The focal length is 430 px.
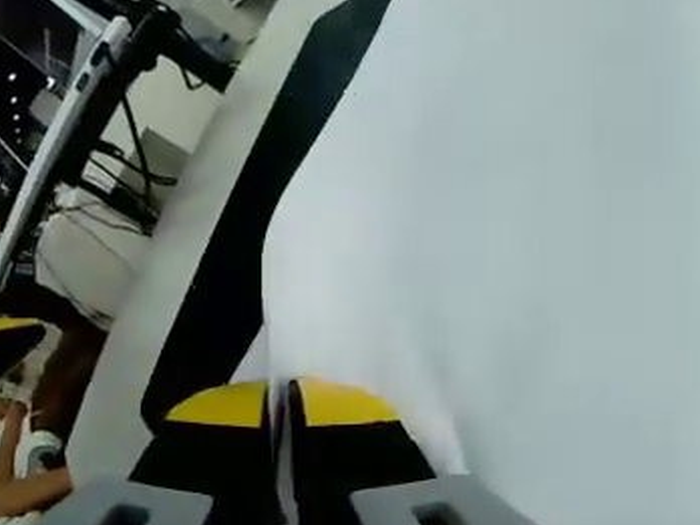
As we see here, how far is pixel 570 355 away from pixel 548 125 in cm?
6.7

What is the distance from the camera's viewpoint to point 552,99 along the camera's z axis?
0.11m

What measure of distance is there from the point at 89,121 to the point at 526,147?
1.120ft

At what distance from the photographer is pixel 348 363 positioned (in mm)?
131

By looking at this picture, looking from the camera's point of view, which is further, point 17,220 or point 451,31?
point 17,220

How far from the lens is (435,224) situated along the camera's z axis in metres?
0.13

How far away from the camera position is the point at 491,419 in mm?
91

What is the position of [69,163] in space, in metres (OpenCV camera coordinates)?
(-0.246, -0.082, 0.309)

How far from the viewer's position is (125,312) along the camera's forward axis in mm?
330

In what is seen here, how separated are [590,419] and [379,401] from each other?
0.172ft

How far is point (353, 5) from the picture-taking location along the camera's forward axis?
26.5cm

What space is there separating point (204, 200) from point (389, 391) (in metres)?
0.23

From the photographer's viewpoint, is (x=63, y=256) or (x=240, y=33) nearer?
(x=63, y=256)

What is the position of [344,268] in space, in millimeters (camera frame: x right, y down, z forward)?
(-2, 2, 154)

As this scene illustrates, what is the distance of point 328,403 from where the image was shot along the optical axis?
10.4 cm

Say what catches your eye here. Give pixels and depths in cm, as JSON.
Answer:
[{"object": "white page", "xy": [580, 208], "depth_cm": 9.6}]

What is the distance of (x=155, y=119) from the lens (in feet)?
5.45

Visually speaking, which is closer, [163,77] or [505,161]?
[505,161]
